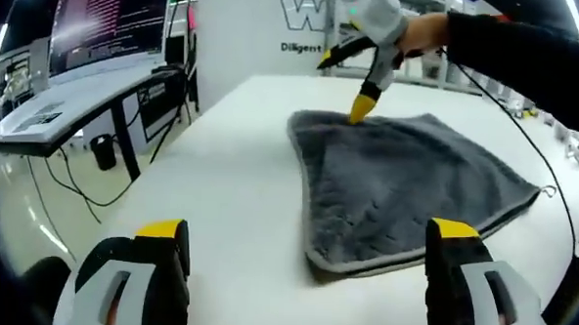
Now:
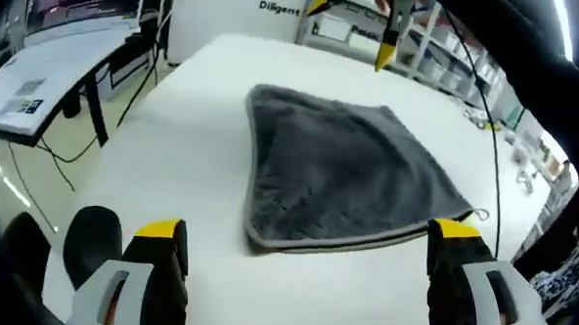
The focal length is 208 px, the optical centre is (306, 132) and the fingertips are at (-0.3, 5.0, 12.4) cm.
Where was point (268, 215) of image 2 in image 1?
[333, 233]
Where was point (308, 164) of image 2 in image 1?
[366, 177]
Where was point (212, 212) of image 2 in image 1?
[263, 239]
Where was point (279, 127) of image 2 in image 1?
[327, 147]
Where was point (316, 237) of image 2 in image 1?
[391, 252]
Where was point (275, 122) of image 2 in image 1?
[322, 144]
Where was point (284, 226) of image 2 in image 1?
[351, 246]
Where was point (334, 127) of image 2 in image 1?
[383, 140]
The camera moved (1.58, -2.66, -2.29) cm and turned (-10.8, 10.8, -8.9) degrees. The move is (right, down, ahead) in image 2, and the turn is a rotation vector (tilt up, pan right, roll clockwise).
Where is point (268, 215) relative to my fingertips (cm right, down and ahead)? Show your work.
Same point in image 1: (333, 233)
Lens distortion: too large to triangulate
Depth ≈ 17.8 cm
Right of the camera ≈ -3.5 cm
Down from the camera ≈ 7.6 cm
Offset = (right, down, depth) - fingertips = (-3.5, 7.6, 17.8) - (-0.3, 5.0, 12.4) = (-3.2, 2.6, 5.4) cm
Between the fingers? no
